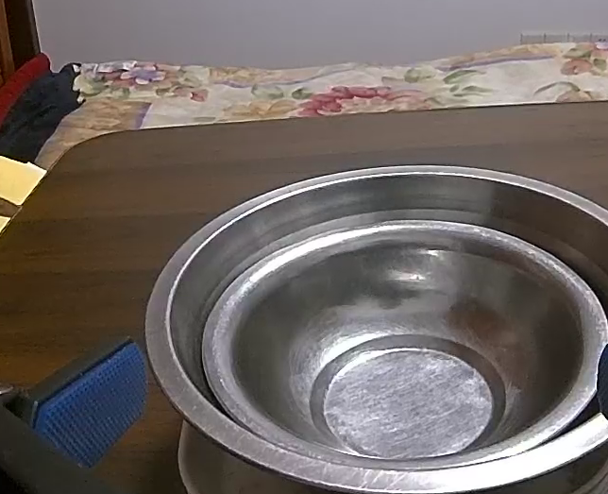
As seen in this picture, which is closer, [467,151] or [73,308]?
[73,308]

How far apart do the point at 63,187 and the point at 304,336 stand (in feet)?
0.988

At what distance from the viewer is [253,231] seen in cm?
27.3

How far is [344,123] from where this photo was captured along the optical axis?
55.6 centimetres

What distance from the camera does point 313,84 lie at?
149.6 centimetres

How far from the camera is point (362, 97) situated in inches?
55.02

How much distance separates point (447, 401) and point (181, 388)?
0.103m

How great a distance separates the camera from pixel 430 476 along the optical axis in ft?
0.515

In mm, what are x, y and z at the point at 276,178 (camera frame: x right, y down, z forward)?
(-19, -46, 479)

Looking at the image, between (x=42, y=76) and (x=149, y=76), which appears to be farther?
(x=149, y=76)

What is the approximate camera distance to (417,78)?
1.485 meters

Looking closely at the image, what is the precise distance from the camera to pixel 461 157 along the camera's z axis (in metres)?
0.479

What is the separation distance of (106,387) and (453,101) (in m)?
1.293

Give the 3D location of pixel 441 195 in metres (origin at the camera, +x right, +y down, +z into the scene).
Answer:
(0.055, -0.020, 0.278)

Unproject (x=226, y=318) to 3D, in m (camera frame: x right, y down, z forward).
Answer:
(-0.028, 0.026, 0.251)

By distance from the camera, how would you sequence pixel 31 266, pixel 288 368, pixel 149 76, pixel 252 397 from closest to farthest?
pixel 252 397, pixel 288 368, pixel 31 266, pixel 149 76

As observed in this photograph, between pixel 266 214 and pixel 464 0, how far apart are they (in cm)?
211.5

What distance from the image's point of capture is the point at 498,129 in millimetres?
519

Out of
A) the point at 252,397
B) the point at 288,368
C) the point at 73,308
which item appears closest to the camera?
the point at 252,397

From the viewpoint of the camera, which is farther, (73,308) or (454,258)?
(73,308)

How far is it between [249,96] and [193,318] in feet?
4.125

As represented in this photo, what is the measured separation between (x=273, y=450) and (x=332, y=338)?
10.7 cm

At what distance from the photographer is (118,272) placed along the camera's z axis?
393mm
